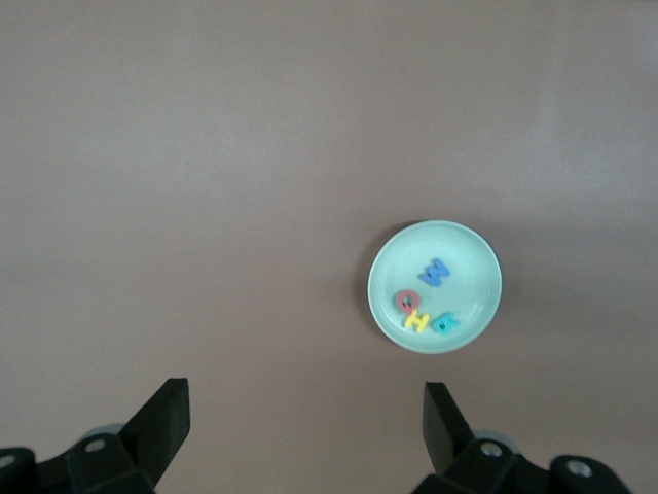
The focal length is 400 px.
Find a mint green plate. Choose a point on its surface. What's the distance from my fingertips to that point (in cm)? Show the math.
Where the fingertips would meet: pixel (307, 402), depth: about 16.4 cm
Mint green plate: pixel (458, 287), depth: about 60.9 cm
Forward = object depth - fingertip depth = 60.9 - 16.4 = 44.5 cm
Right of the fingertips: about 20.3 cm
Down from the fingertips: about -0.7 cm
Total distance = sqrt(forward^2 + right^2 + down^2) = sqrt(44.5^2 + 20.3^2 + (-0.7)^2) = 48.9 cm
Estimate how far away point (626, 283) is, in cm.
62.0
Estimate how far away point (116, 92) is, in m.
0.553
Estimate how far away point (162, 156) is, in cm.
56.9
